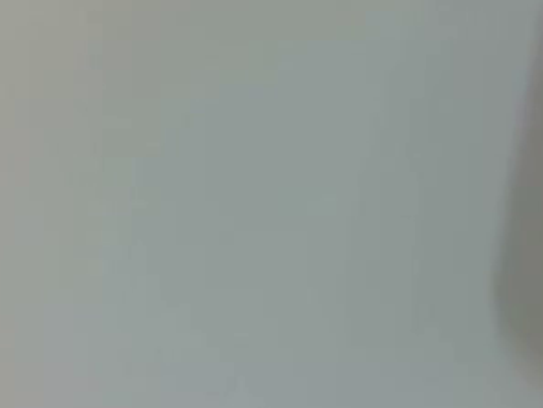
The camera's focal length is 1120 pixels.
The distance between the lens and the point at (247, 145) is 574 millimetres.
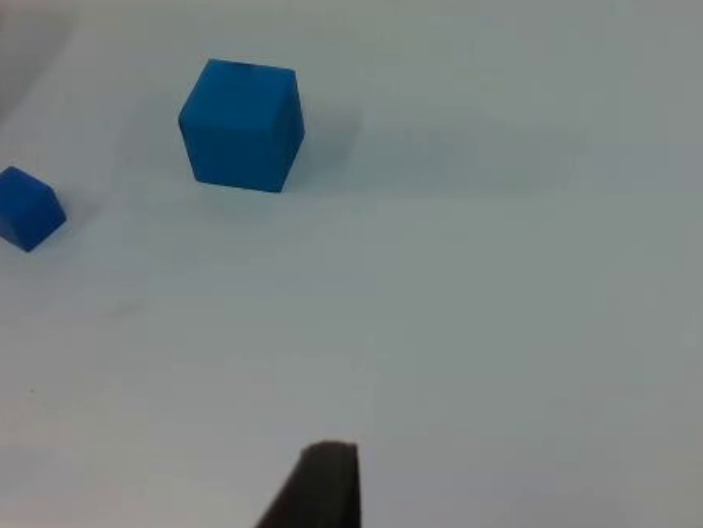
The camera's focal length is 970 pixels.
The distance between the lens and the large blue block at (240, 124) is 500 millimetres.
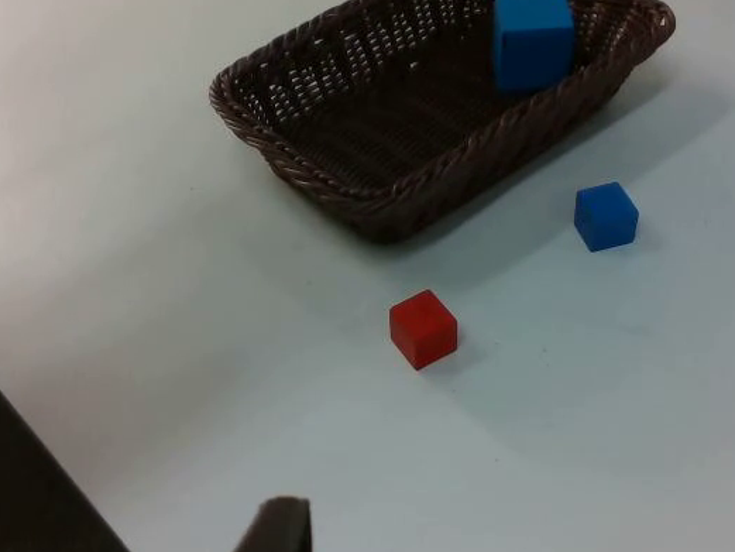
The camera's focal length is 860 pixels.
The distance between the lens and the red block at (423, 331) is 483 millimetres.
